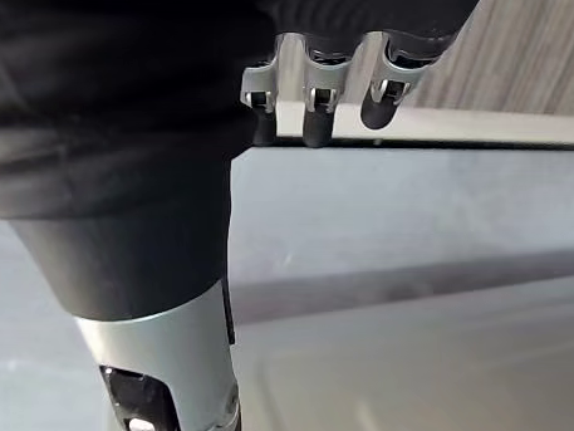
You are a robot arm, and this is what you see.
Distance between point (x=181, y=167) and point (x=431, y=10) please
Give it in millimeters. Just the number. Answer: 60
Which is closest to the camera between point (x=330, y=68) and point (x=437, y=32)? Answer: point (x=437, y=32)
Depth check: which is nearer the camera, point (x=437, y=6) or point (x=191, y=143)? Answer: point (x=191, y=143)
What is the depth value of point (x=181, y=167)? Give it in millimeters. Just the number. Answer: 50
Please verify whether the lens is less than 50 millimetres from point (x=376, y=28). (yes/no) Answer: no
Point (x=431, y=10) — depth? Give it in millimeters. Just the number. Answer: 77
